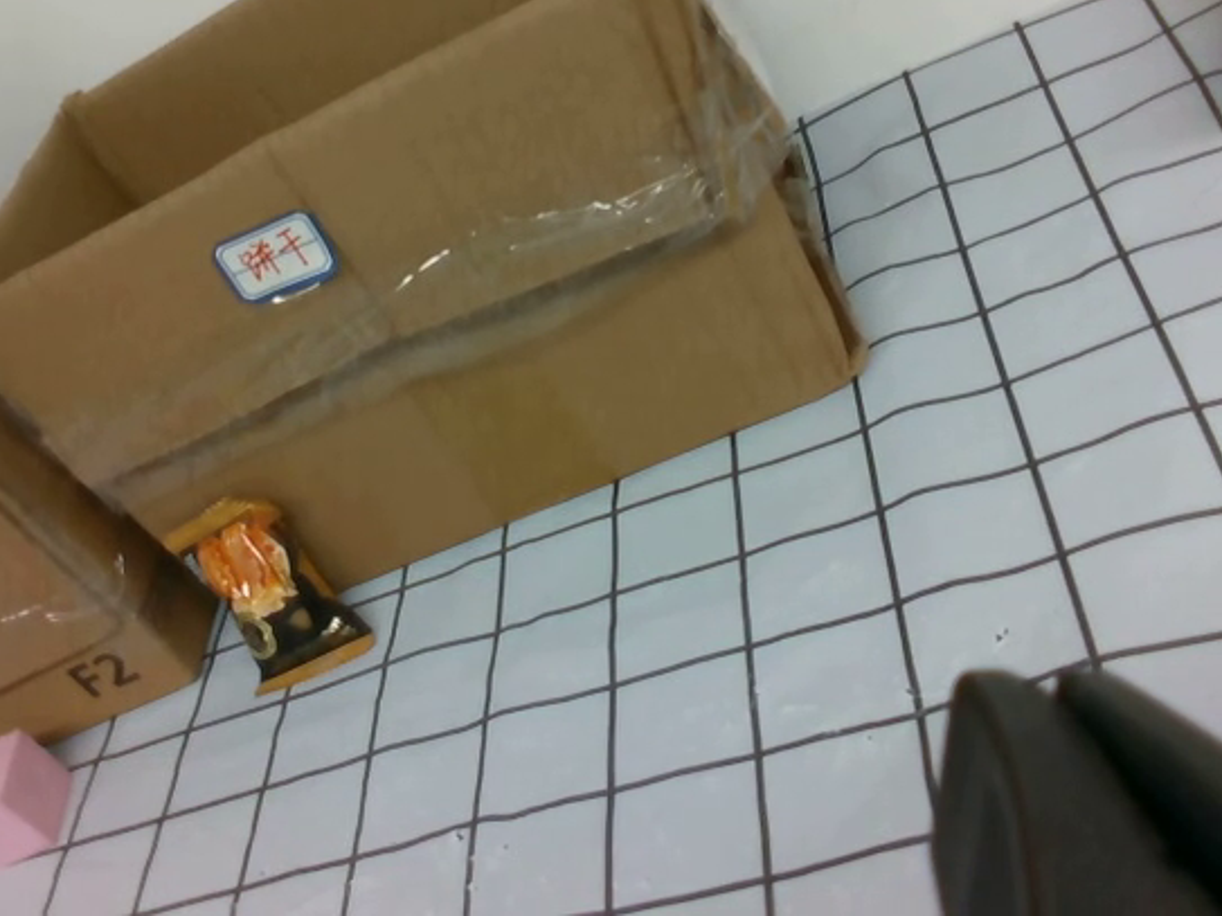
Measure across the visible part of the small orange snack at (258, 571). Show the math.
True size ≈ 7.7 cm
Edge pixels: (218, 505), (320, 672)
Size in the image = √((320 − 218)² + (672 − 505)²) = 196 px
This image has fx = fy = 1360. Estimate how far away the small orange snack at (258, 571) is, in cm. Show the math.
Depth = focal length × true size / size in the image = 1360 × 7.7 / 196 = 53.4 cm
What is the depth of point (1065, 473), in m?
0.423
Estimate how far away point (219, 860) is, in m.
0.489
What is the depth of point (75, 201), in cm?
58.1
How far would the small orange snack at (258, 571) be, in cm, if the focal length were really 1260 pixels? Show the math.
Depth = focal length × true size / size in the image = 1260 × 7.7 / 196 = 49.5 cm
